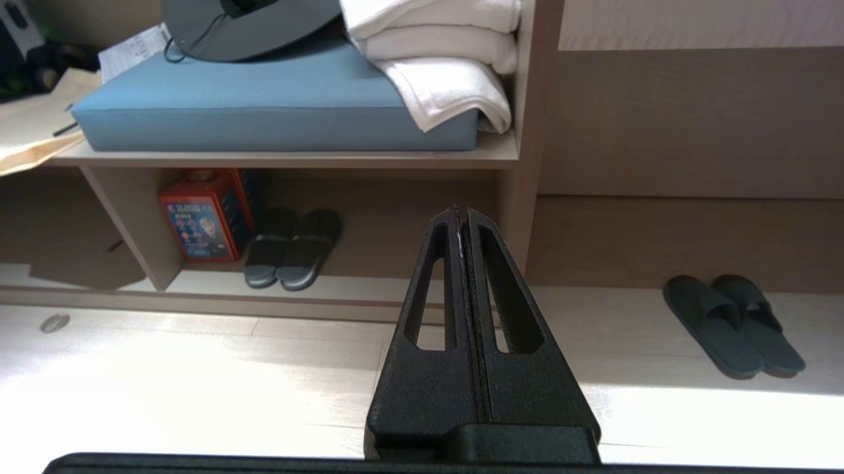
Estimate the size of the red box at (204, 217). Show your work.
Actual size ≈ 19.8 cm
Edges: (193, 182), (219, 260)
Apparent size = sqrt((219 - 193)^2 + (260 - 182)^2) = 82 px
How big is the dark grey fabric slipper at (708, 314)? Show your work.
Actual size ≈ 25.6 cm
Edges: (677, 276), (756, 372)
Apparent size = sqrt((756 - 677)^2 + (372 - 276)^2) = 124 px
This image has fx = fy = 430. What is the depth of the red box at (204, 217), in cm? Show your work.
Distance = focal length * actual size / apparent size = 430 * 19.8 / 82 = 103.8 cm
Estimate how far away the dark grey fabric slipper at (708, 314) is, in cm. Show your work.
Distance = focal length * actual size / apparent size = 430 * 25.6 / 124 = 88.8 cm
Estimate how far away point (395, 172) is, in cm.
129.0
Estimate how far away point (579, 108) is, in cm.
115.7
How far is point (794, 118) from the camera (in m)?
1.115
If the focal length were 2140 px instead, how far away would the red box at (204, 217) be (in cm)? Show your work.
Distance = focal length * actual size / apparent size = 2140 * 19.8 / 82 = 516.7 cm
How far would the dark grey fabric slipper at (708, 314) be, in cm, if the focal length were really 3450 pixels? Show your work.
Distance = focal length * actual size / apparent size = 3450 * 25.6 / 124 = 712.3 cm
